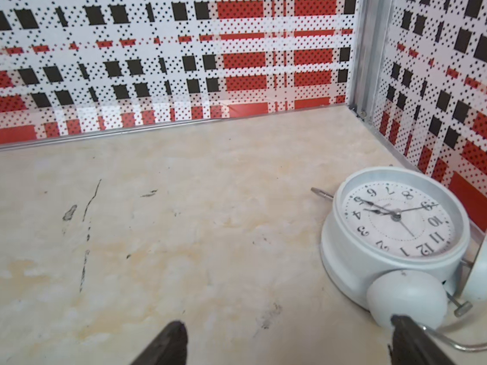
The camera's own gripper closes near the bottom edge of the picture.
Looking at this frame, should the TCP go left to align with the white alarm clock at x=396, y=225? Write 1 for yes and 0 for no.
0
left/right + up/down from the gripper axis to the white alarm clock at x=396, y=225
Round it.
right 9 cm and down 5 cm
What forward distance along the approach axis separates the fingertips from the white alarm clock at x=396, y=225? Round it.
13 cm
